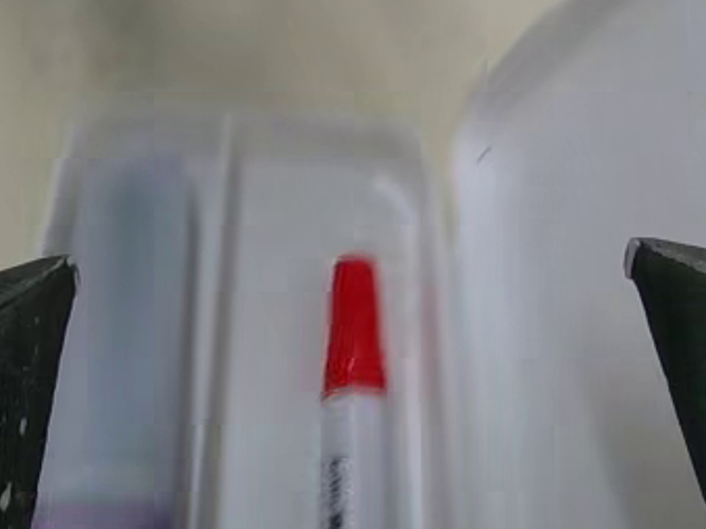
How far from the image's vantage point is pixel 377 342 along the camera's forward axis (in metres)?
0.185

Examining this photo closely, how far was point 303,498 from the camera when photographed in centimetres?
17.0

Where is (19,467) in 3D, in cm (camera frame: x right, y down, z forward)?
(-3.4, 2.1, 8.2)

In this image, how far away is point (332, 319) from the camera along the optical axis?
0.612 ft

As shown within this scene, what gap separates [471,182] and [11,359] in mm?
148

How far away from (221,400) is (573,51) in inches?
4.02

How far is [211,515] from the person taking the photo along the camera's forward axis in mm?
166

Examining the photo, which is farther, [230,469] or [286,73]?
[286,73]

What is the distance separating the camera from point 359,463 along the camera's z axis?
17.4 cm

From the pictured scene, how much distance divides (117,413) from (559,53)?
0.118 meters

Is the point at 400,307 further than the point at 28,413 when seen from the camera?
Yes

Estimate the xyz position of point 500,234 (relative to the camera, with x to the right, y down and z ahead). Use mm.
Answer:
(33, -7, 189)

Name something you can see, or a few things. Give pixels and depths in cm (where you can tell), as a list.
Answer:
- open pencil case (600,169)
- red marker (350,398): 17.9 cm

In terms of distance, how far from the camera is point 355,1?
0.238 metres

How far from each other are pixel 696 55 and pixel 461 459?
0.301ft

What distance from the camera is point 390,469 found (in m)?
0.174

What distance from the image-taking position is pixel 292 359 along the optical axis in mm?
182
